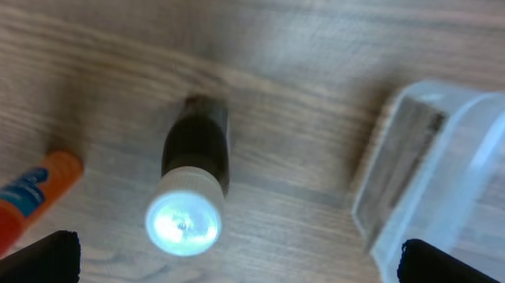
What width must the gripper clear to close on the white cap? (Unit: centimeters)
2.6 cm
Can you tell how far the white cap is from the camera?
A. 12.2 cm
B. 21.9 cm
A
